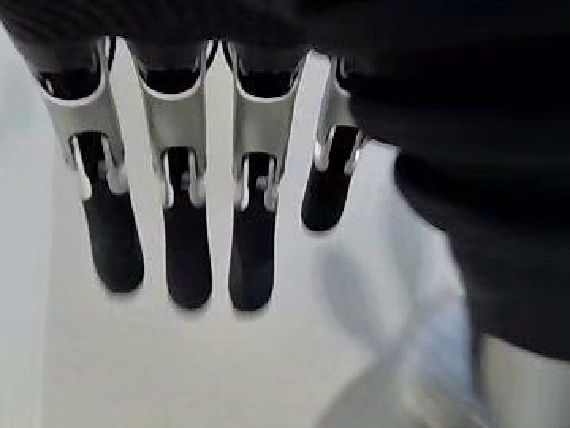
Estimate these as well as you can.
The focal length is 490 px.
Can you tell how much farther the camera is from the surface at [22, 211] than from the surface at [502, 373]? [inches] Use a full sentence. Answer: The surface at [22, 211] is more remote from the camera than the surface at [502, 373] by 11.4 inches.
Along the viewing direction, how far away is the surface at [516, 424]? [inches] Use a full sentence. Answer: The distance between the lens and the surface at [516, 424] is 6.6 inches.
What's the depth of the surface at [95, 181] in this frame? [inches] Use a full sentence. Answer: In camera coordinates, the surface at [95, 181] has a depth of 4.9 inches.
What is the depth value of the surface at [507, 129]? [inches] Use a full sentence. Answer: The z-distance from the camera to the surface at [507, 129] is 3.1 inches.
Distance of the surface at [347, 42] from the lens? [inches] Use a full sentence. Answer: The distance from the camera to the surface at [347, 42] is 2.8 inches.
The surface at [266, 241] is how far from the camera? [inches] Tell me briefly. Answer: The depth of the surface at [266, 241] is 6.1 inches.
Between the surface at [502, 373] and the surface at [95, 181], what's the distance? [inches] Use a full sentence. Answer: Between the surface at [502, 373] and the surface at [95, 181], the distance is 5.2 inches.
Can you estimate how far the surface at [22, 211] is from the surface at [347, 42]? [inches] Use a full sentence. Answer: The surface at [22, 211] lies at a distance from the surface at [347, 42] of about 18.1 inches.
